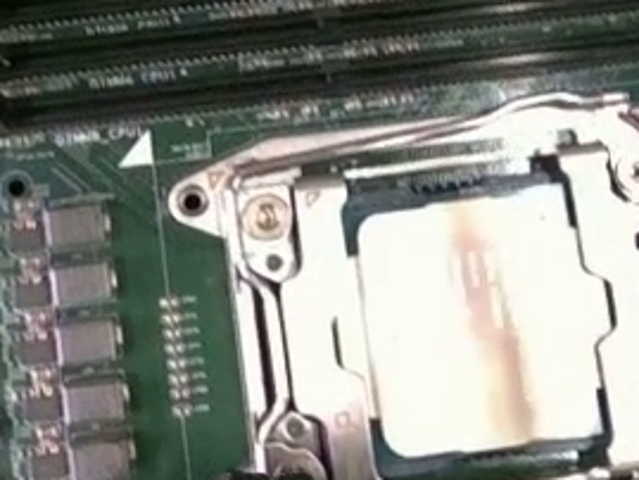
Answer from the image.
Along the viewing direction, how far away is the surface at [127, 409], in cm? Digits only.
16.9

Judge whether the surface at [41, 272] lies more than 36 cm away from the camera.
no

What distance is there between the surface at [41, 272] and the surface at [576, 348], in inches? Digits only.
3.8

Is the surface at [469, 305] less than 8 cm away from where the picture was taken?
no

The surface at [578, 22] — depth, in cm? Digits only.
18.3

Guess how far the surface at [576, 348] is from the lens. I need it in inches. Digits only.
6.9

